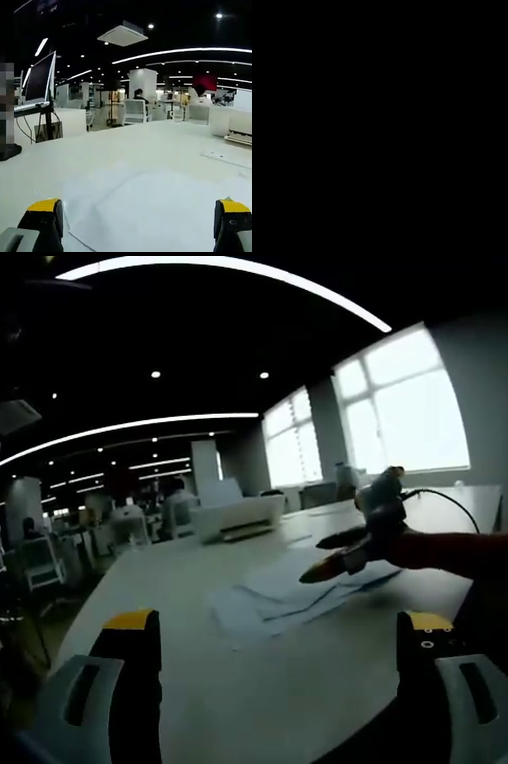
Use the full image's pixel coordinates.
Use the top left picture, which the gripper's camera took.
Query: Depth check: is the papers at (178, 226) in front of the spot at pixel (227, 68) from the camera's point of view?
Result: yes
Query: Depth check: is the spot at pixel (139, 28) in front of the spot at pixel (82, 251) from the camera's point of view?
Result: no
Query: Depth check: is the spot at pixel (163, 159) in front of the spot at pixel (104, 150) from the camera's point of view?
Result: yes
